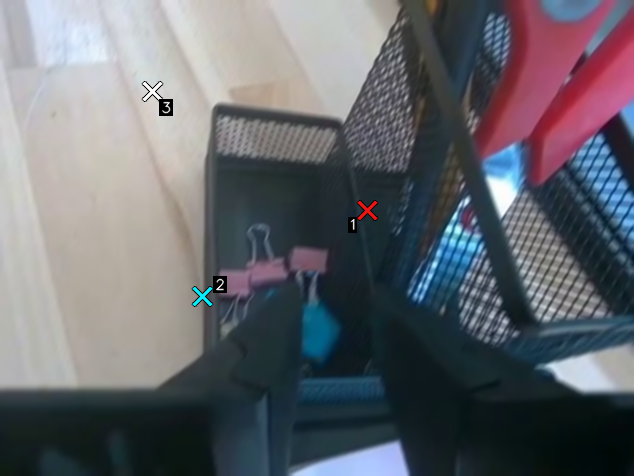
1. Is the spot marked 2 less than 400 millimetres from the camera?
Yes.
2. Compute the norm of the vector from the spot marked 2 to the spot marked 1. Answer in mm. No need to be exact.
73
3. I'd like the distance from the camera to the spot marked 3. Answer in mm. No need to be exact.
203
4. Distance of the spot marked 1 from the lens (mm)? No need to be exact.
157
